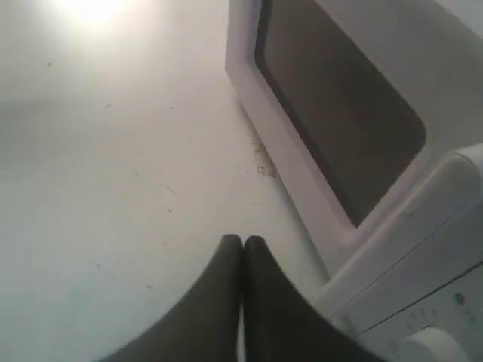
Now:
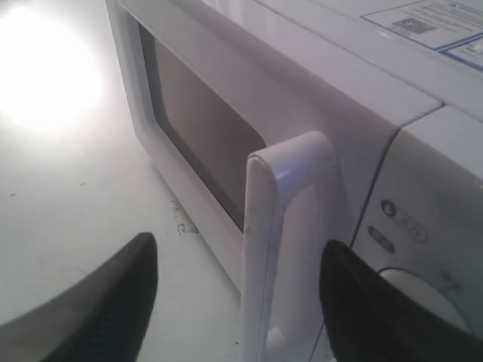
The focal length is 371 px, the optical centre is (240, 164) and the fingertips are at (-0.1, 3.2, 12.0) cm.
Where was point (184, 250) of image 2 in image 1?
[261, 192]
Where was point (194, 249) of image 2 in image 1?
[271, 193]
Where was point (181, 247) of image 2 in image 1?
[259, 189]
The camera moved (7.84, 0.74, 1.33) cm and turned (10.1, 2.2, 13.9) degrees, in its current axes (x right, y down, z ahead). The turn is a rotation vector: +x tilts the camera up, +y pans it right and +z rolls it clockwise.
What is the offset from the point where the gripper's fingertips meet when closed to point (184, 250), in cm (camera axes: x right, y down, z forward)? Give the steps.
In image 1: (261, 192)
Lens distortion: small
Without the rotation = (261, 192) rotated by (-10.1, -2.2, -13.9) degrees = (262, 254)
Parallax in x = 262 − 184 = 78 px
Pixels from centre = 262 − 240 = 22 px
Depth = (focal length × move right − pixels from centre × move ahead) ÷ parallax = (371 × 7.84 − 22 × 1.33) ÷ 78 = (2908.64 − 29.26) ÷ 78 = 2879.38 ÷ 78 = 36.9 cm
Right of the camera = (x − centre x) × depth ÷ focal length = (184 − 240) × 36.9 ÷ 371 = -5.6 cm
Down from the camera = (y − centre y) × depth ÷ focal length = (250 − 164) × 36.9 ÷ 371 = 8.6 cm
From the fingertips = (right, down, depth) − fingertips = (-5.6, 8.6, 36.9) − (-0.1, 3.2, 12.0) = (-5.5, 5.4, 24.9) cm
Between the fingers? no
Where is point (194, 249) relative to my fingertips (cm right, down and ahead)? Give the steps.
In image 1: (271, 193)
Lens distortion: small
Without the rotation = (271, 193) rotated by (-10.1, -2.2, -13.9) degrees = (272, 253)
Parallax in x = 272 − 194 = 78 px
Pixels from centre = 272 − 240 = 32 px
Depth = (focal length × move right − pixels from centre × move ahead) ÷ parallax = (371 × 7.84 − 32 × 1.33) ÷ 78 = (2908.64 − 42.56) ÷ 78 = 2866.08 ÷ 78 = 36.7 cm
Right of the camera = (x − centre x) × depth ÷ focal length = (194 − 240) × 36.7 ÷ 371 = -4.6 cm
Down from the camera = (y − centre y) × depth ÷ focal length = (249 − 164) × 36.7 ÷ 371 = 8.4 cm
From the fingertips = (right, down, depth) − fingertips = (-4.6, 8.4, 36.7) − (-0.1, 3.2, 12.0) = (-4.5, 5.2, 24.7) cm
Between the fingers? no
